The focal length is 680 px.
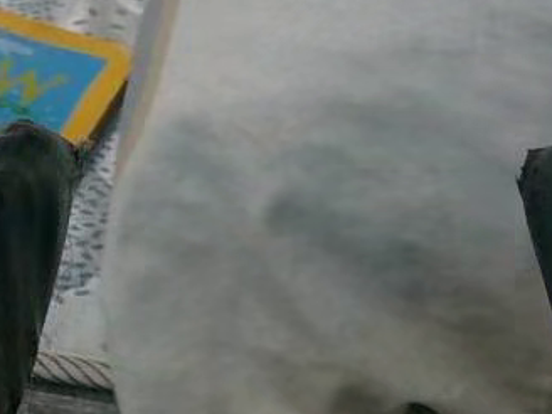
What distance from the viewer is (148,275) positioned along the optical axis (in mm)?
219

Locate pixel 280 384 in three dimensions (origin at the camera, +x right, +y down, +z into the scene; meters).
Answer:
(0.001, 0.054, 0.218)

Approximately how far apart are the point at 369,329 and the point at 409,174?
0.049m

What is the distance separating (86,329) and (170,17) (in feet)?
0.380

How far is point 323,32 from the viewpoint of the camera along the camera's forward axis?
21.1 cm

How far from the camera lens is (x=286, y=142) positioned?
207 mm

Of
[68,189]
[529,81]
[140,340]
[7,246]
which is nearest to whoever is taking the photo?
[7,246]

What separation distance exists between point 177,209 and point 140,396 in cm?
5.9

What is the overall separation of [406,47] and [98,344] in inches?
5.75

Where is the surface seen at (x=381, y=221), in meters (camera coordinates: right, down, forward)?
(0.031, 0.004, 0.205)

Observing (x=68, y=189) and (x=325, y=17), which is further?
(x=325, y=17)

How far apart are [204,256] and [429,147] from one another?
76 millimetres

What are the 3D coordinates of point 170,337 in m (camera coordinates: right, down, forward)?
(-0.033, 0.040, 0.218)

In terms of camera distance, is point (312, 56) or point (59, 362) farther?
point (59, 362)

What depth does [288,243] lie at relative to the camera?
0.209m

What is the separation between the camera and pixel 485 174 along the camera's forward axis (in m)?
0.199

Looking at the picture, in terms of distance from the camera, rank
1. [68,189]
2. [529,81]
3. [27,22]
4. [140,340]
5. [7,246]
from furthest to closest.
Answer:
[27,22] → [140,340] → [529,81] → [68,189] → [7,246]

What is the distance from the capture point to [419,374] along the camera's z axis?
8.56 inches

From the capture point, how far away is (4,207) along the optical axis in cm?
7.2

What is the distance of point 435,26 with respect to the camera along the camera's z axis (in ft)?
0.669

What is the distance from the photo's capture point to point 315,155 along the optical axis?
0.672ft

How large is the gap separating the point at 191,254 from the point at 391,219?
0.206 feet
